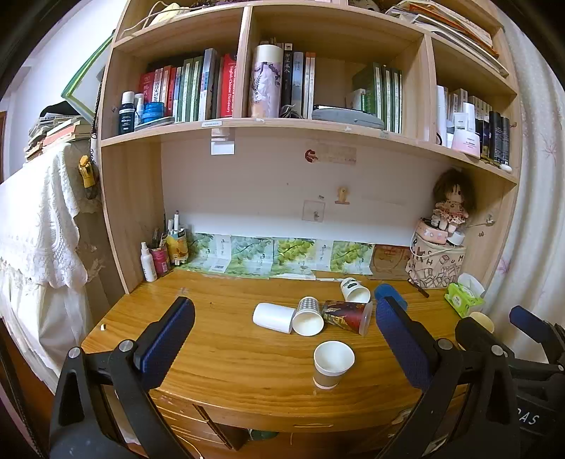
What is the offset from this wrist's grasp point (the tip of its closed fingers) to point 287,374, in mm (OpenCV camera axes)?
(8, 242, 241)

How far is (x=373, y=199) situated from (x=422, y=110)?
0.38m

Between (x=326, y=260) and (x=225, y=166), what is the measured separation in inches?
19.23

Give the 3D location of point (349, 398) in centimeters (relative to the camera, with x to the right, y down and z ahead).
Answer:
(12.6, 30.7, 31.4)

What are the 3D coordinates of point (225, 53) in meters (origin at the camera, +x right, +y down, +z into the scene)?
(-0.152, -0.483, 0.406)

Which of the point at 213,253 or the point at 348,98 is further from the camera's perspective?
the point at 213,253

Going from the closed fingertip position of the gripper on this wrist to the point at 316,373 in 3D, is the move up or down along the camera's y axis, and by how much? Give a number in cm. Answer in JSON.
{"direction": "down", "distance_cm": 21.1}

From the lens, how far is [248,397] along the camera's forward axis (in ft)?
1.03

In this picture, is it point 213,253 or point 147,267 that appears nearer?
point 147,267

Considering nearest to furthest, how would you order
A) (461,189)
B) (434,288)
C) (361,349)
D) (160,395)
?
1. (160,395)
2. (361,349)
3. (461,189)
4. (434,288)

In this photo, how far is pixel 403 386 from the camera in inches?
12.52

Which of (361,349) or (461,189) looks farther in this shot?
(461,189)

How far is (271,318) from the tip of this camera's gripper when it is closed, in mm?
374

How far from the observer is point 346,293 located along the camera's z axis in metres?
0.56

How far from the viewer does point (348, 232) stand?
742mm

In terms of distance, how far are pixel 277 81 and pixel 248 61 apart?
0.241ft

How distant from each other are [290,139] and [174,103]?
1.228 feet

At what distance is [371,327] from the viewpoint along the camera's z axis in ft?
1.63

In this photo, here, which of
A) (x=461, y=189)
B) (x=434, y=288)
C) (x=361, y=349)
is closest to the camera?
(x=361, y=349)

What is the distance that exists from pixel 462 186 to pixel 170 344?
0.85 metres

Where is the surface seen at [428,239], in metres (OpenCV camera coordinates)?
(0.495, 0.010, 0.620)

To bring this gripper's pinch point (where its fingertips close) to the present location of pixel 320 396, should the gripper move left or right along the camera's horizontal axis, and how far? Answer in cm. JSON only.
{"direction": "right", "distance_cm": 7.0}

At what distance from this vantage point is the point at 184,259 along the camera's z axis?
0.74 m

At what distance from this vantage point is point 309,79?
1.421 feet

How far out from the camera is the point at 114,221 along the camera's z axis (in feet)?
1.56

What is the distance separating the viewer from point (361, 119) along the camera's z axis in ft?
1.26

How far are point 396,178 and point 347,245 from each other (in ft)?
0.98
